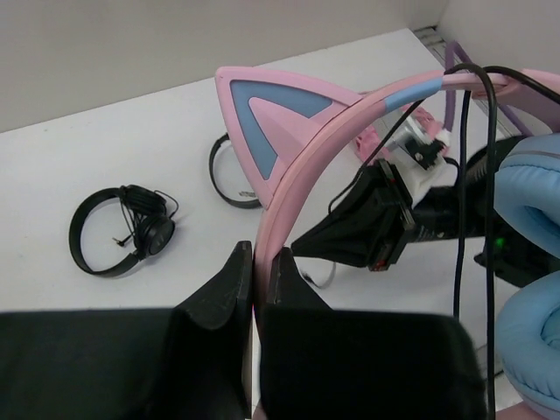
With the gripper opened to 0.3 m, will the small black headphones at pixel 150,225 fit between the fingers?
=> yes
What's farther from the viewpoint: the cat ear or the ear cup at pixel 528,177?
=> The ear cup is deeper.
